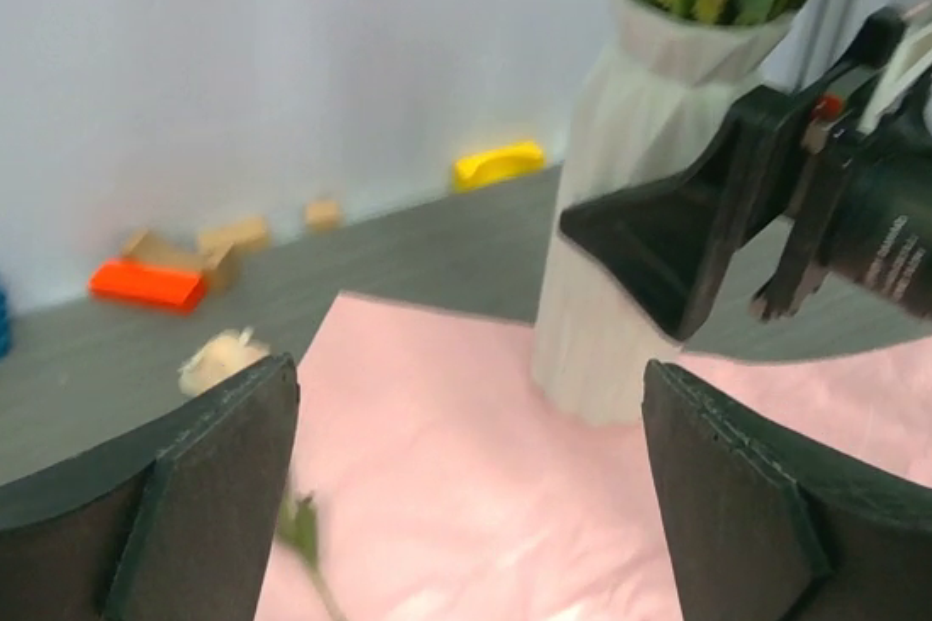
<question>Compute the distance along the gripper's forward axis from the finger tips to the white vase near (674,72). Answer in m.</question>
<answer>0.149 meters.</answer>
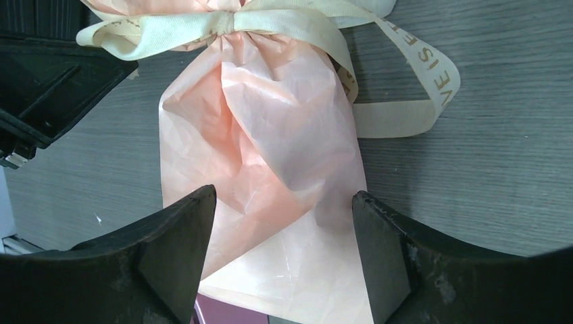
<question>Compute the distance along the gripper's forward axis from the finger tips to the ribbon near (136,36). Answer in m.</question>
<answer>0.097 meters.</answer>
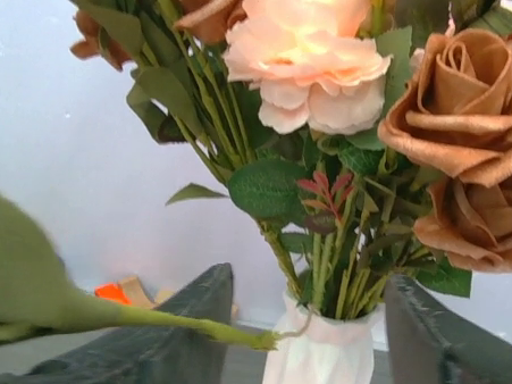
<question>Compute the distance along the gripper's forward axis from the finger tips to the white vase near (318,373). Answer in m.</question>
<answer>0.050 meters.</answer>
